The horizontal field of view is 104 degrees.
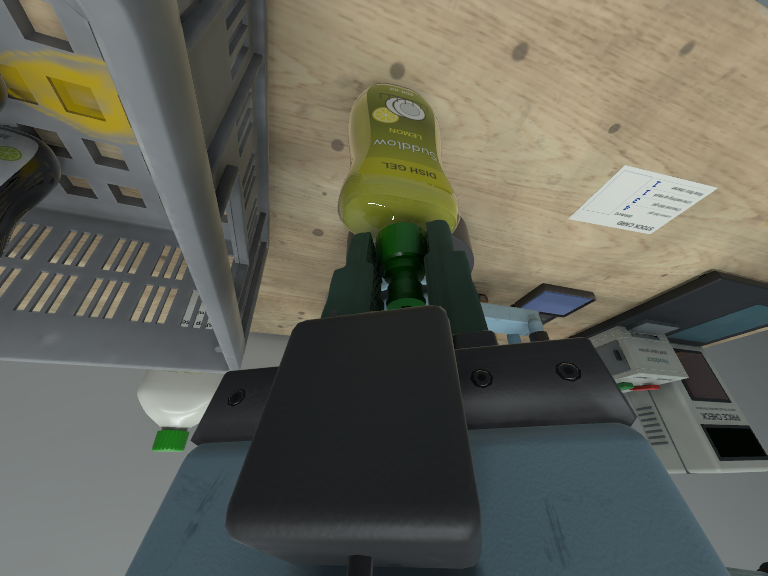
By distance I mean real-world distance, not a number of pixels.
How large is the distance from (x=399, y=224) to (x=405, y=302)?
0.040 meters

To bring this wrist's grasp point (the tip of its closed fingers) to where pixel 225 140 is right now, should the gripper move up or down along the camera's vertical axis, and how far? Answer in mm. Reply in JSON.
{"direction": "up", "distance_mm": 51}

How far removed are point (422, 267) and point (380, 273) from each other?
2.1cm

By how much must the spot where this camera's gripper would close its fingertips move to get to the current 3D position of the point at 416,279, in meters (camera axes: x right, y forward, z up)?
(0.005, -0.017, -0.016)

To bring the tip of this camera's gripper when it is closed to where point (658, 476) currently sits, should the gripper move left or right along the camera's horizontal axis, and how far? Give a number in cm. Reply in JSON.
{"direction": "right", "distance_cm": 3.3}

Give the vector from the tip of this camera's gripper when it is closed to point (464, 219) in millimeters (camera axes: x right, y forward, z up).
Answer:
(87, 200, 62)

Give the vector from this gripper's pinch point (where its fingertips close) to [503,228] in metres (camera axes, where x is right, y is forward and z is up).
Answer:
(0.139, 0.215, 0.054)

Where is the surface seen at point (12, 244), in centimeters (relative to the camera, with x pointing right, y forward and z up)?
(-35.5, 28.4, 4.2)

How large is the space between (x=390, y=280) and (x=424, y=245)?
0.078 feet

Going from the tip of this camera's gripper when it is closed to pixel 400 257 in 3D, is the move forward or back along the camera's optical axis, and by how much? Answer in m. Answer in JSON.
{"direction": "back", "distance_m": 0.018}

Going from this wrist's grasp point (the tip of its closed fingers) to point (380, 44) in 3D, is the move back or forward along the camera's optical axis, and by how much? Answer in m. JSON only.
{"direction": "forward", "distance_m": 0.052}

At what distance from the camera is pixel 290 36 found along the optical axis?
204 mm

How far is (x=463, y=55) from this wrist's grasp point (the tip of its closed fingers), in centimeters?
16.6

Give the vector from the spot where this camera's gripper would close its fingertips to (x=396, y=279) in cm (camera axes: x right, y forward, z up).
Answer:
(-0.4, -1.8, -1.6)

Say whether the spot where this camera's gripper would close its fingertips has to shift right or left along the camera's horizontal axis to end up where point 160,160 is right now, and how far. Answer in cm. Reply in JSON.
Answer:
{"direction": "left", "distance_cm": 8.0}

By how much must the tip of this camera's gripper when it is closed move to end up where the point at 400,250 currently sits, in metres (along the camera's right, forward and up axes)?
(-0.002, -0.019, -0.003)

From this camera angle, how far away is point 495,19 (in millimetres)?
198

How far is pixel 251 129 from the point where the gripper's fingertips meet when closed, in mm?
155

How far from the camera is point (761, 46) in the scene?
0.214 m

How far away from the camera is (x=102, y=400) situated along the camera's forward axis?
19.56 inches
